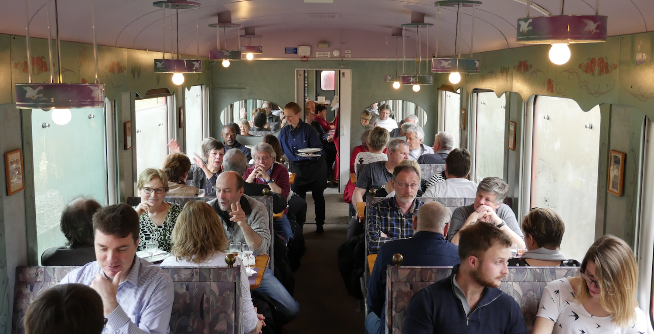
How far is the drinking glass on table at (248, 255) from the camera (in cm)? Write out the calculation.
Endpoints: (247, 241), (249, 266)
Actual size ≈ 16.7 cm
Size in pixels = √((249 − 247)² + (266 − 241)²) = 25 px
Focal length ≈ 570 px
Depth = focal length × actual size / size in pixels = 570 × 16.7 / 25 = 380.8 cm
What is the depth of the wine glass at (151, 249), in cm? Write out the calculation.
Endpoints: (151, 240), (151, 258)
Actual size ≈ 12.9 cm
Size in pixels = 258 − 240 = 18 px
Depth = focal length × actual size / size in pixels = 570 × 12.9 / 18 = 408.5 cm
